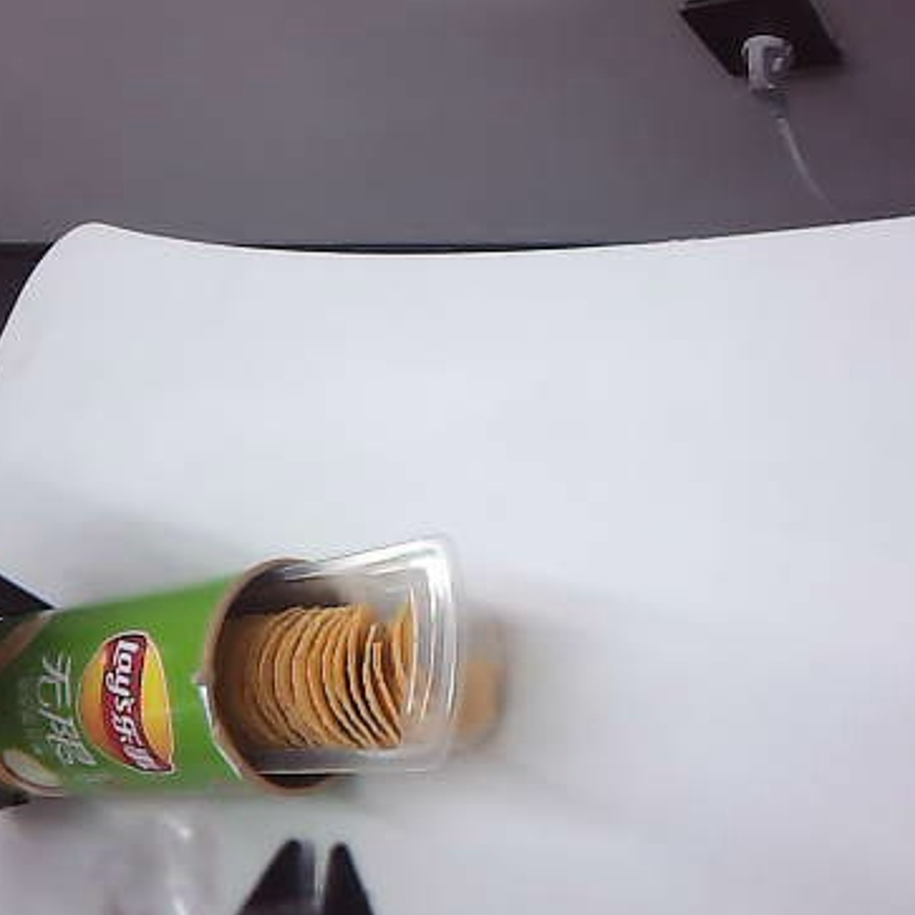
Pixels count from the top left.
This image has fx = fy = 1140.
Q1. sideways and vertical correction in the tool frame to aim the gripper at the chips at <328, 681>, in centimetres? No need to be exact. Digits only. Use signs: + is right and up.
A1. -2, -13

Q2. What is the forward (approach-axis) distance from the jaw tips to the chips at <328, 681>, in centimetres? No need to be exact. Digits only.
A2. 15

